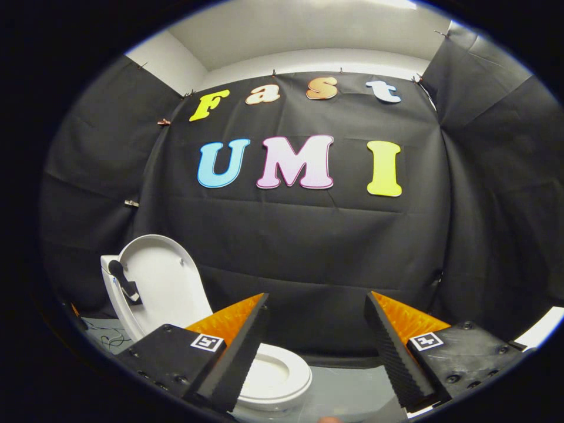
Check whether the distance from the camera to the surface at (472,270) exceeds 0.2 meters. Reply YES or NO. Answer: YES
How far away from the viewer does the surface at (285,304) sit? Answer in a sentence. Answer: Along the camera's viewing axis, the surface at (285,304) is 75.6 centimeters out.
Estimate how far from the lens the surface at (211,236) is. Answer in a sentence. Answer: Relative to the camera, the surface at (211,236) sits at a depth of 93.8 centimeters.
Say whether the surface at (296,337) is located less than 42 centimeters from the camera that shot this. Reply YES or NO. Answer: NO
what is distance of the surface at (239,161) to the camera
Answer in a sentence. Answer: The z-distance from the camera to the surface at (239,161) is 100.4 centimeters.
